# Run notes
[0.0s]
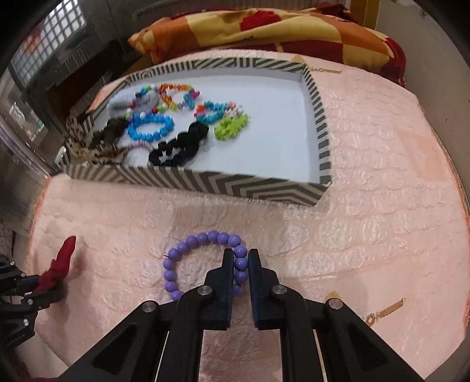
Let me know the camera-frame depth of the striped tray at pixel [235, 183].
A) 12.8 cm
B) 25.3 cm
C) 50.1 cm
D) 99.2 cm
A) 12.8 cm
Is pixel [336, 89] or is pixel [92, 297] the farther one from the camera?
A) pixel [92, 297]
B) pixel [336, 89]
B) pixel [336, 89]
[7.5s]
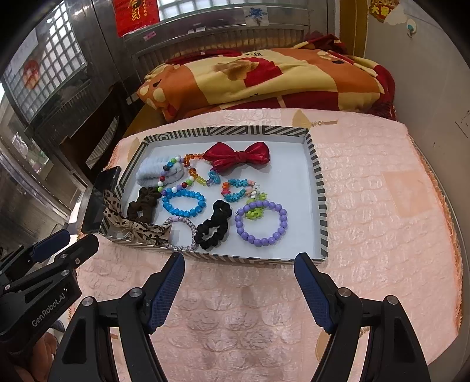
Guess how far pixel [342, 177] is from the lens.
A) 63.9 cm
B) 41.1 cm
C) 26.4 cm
C) 26.4 cm
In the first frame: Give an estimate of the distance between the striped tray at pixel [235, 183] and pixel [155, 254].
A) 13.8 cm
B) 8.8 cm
B) 8.8 cm
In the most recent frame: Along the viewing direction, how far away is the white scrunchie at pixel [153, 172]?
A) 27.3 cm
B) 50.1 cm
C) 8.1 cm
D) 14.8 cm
A) 27.3 cm
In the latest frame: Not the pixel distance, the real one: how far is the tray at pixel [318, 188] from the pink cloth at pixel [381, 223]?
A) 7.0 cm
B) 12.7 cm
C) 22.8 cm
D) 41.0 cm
B) 12.7 cm
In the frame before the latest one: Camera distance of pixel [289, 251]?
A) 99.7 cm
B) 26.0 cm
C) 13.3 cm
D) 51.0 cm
C) 13.3 cm
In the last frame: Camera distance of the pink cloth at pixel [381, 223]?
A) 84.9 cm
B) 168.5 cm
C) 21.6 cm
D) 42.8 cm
C) 21.6 cm
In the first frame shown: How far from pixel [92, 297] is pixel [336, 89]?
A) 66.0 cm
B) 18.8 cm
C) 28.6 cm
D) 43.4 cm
D) 43.4 cm
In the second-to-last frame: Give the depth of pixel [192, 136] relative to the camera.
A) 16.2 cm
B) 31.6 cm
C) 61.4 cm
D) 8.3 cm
A) 16.2 cm
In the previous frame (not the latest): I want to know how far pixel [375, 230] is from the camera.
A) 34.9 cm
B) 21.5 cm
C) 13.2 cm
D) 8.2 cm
C) 13.2 cm
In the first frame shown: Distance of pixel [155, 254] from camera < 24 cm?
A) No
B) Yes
B) Yes
